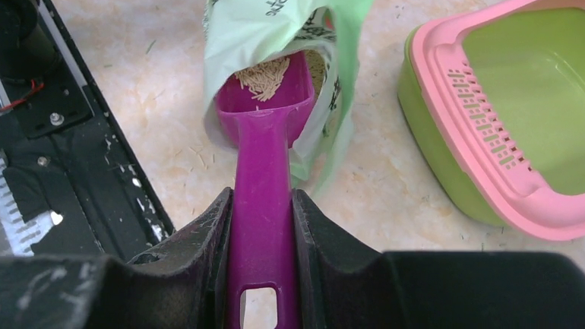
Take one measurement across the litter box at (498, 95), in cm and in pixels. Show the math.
True size ≈ 25.7 cm
Opposite edges: (498, 4), (498, 225)
Size in pixels = 225 - 4 = 221 px
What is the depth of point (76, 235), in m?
0.321
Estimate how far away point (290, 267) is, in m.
0.104
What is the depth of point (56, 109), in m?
0.371
